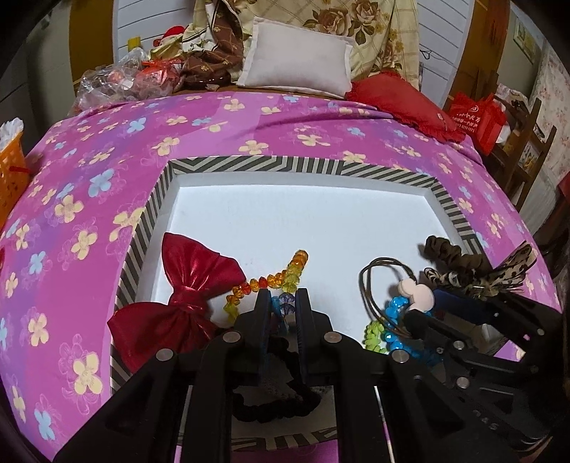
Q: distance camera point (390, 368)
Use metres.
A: about 0.06 m
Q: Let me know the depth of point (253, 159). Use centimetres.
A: about 20 cm
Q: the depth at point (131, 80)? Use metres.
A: about 0.46 m
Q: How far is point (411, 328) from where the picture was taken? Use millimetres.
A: about 123 mm
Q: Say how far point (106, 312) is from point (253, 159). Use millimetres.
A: about 194 mm
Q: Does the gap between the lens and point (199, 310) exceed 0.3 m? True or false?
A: false
